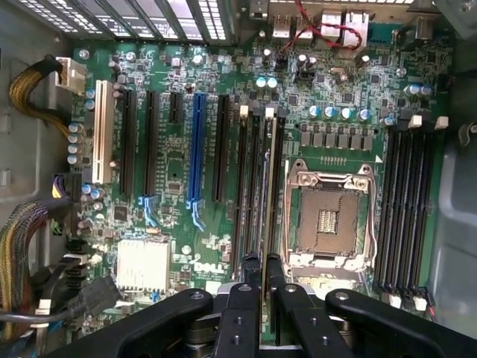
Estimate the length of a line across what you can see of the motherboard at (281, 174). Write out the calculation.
Actual size ≈ 30.7 cm
Opposite edges: (82, 187), (440, 165)
Size in pixels = √((440 - 82)² + (187 - 165)²) = 359 px
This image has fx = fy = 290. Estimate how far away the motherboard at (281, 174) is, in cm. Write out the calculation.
Depth = focal length · actual size / size in pixels = 290 · 30.7 / 359 = 24.8 cm
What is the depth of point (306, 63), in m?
0.24
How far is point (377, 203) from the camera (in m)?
0.25
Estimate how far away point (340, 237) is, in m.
0.25
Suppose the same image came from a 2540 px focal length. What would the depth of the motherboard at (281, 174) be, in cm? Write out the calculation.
Depth = focal length · actual size / size in pixels = 2540 · 30.7 / 359 = 217.2 cm
